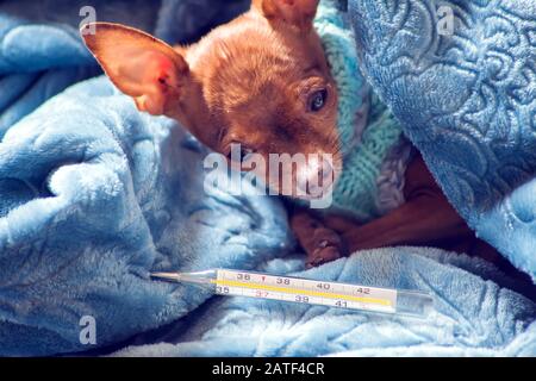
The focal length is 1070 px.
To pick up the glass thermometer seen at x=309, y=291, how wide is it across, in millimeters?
10 millimeters

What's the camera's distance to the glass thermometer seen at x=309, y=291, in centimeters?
48.5 centimeters

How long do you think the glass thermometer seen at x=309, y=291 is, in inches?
5.0 inches

